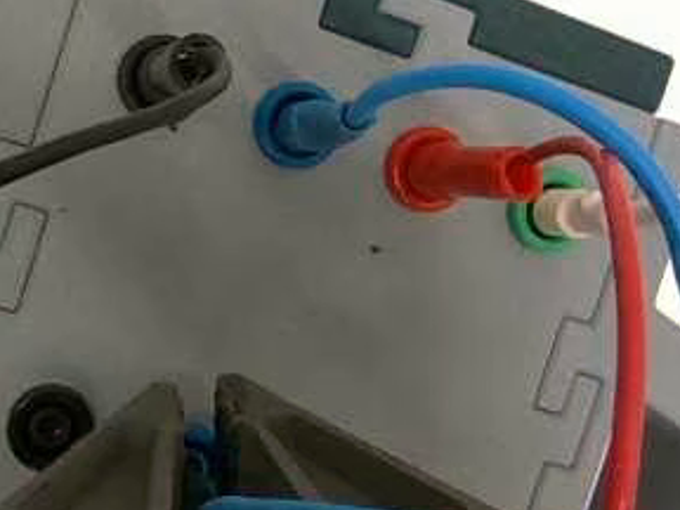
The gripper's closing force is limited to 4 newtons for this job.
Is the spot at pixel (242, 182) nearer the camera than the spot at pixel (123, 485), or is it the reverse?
The spot at pixel (123, 485).
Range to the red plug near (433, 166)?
~0.162 metres.
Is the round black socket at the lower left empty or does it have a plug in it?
It's empty.
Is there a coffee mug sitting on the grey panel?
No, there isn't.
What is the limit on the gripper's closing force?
4 newtons
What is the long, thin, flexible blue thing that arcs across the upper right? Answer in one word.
Cable
